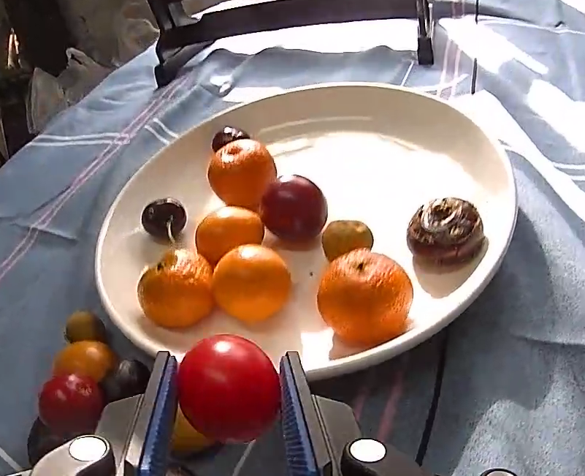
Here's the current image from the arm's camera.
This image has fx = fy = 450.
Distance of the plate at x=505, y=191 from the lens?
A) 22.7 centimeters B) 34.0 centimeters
A)

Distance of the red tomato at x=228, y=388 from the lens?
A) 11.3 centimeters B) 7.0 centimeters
A)

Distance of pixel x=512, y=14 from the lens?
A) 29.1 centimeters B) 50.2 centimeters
B)

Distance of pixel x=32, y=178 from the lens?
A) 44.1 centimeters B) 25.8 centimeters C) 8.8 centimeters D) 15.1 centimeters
A)

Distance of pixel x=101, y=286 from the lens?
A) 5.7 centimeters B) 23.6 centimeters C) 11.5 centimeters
B)

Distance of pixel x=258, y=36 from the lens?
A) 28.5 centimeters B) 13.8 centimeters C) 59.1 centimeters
C)

